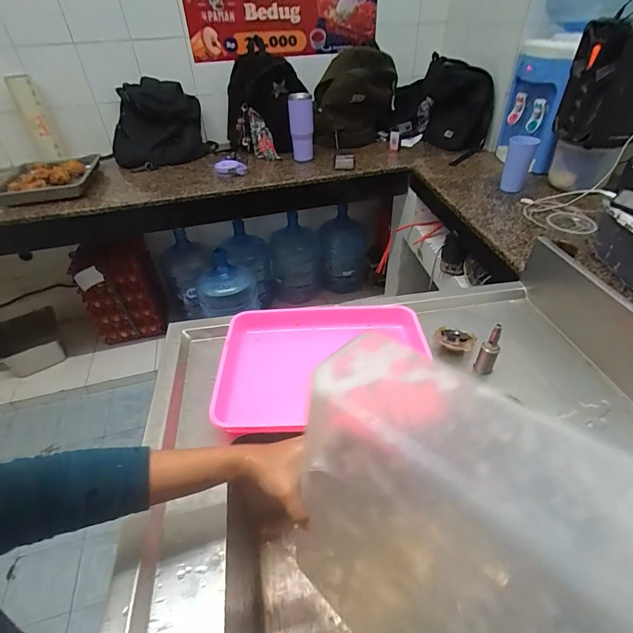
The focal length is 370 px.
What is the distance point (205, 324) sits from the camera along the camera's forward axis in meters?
0.716

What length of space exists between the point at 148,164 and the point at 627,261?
1.531 meters

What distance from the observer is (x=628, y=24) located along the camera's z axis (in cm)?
85.2

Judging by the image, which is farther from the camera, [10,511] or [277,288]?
[277,288]

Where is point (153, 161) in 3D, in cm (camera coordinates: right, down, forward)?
(-68.7, -65.2, 156.5)

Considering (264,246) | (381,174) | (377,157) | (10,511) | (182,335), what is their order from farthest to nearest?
(264,246)
(377,157)
(381,174)
(182,335)
(10,511)

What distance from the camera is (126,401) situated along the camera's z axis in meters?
1.653

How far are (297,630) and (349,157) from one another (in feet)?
4.688

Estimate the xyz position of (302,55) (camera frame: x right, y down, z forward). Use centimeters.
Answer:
(-6.0, -115.6, 164.6)

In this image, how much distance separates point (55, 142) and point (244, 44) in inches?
33.52

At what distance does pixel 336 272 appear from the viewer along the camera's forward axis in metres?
2.008

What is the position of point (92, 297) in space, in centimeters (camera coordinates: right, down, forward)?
(-98.6, -8.2, 163.2)

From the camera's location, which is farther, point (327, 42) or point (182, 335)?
point (327, 42)

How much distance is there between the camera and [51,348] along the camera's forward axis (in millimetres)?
1701

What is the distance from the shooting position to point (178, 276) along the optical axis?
1736mm

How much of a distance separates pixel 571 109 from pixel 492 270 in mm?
476

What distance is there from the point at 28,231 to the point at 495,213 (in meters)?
1.424

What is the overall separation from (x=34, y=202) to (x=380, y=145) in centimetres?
131.6

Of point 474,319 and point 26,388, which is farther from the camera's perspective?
point 26,388

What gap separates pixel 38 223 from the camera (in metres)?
1.163

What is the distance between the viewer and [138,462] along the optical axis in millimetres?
364

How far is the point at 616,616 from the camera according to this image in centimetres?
17.6

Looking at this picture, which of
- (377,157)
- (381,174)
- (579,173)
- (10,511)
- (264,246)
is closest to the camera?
(10,511)
